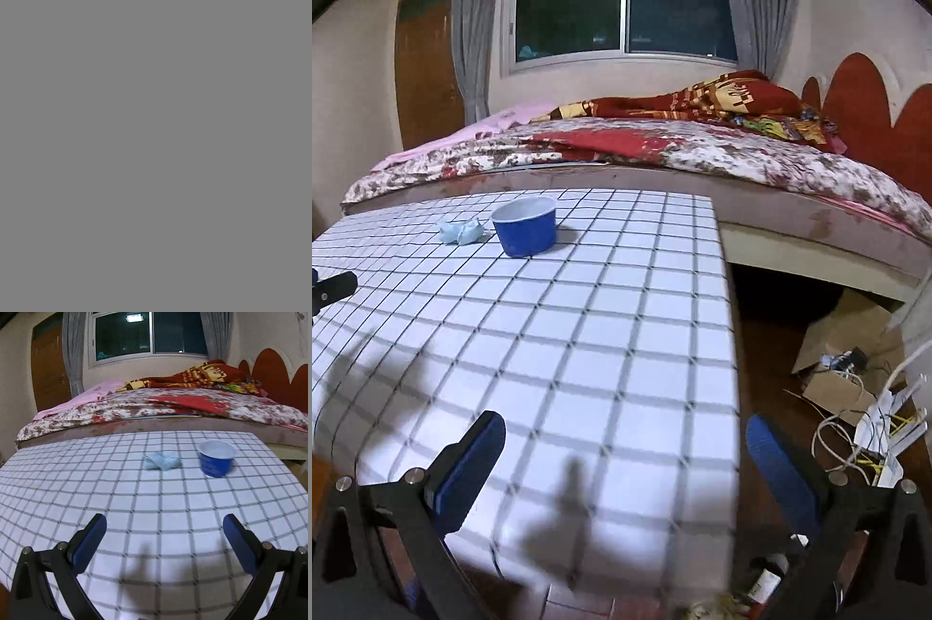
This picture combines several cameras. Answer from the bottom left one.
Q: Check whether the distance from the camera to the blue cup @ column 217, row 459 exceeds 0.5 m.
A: Nope.
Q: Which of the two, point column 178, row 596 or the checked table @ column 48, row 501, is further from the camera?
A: checked table @ column 48, row 501
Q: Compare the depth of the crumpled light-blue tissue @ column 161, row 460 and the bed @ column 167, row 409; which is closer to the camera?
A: crumpled light-blue tissue
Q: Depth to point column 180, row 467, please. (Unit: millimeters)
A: 317
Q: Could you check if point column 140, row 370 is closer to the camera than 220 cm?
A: Yep.
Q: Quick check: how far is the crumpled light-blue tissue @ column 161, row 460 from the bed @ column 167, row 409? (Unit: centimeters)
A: 30.6
